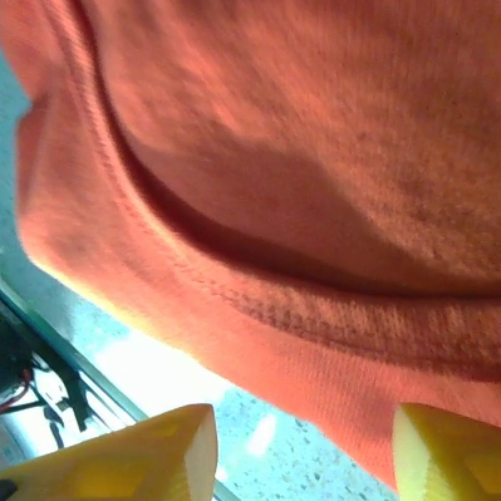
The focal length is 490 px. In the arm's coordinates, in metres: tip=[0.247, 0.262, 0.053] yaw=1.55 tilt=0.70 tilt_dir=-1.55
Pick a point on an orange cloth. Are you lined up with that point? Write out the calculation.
Orange cloth: at (391, 183)
Where the gripper would land if lowered vertically: (382, 353)
Gap right in the picture ≈ -0.005 m
Gap up in the picture ≈ 0.037 m
Picture right, in the arm's axes = (cos(yaw), sin(yaw)) = (cos(1.55), sin(1.55)) = (0.021, 1.000)
Picture up, in the arm's axes = (-sin(yaw), cos(yaw)) = (-1.000, 0.021)
Move = gap right × picture right + gap up × picture up = -0.005 × (0.021, 1.000) + 0.037 × (-1.000, 0.021) = (-0.037, -0.004) m
New position = tip + move = (0.247, 0.262) + (-0.037, -0.004) = (0.210, 0.258) m
Distance to move = √((-0.037)² + (-0.004)²) = 0.037 m
Lined up (within 0.02 m)? 0.037 ≥ 0.02, so no
